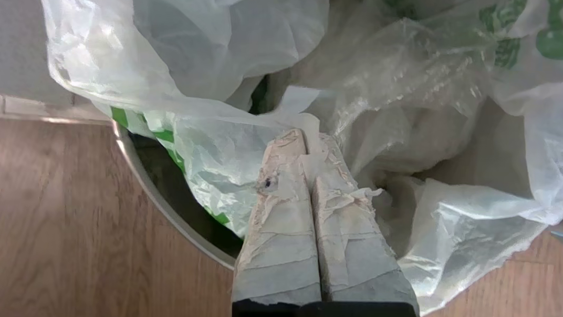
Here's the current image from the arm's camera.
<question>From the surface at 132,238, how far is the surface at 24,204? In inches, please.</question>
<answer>Best guess: 6.6in.</answer>
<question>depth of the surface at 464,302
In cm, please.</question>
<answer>It's 45.2cm away.</answer>
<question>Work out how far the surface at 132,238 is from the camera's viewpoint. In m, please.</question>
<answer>0.471m, roughly.</answer>
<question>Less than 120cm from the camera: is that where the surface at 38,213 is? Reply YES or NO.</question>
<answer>YES</answer>
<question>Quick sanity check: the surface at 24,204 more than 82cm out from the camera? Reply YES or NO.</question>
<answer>NO</answer>
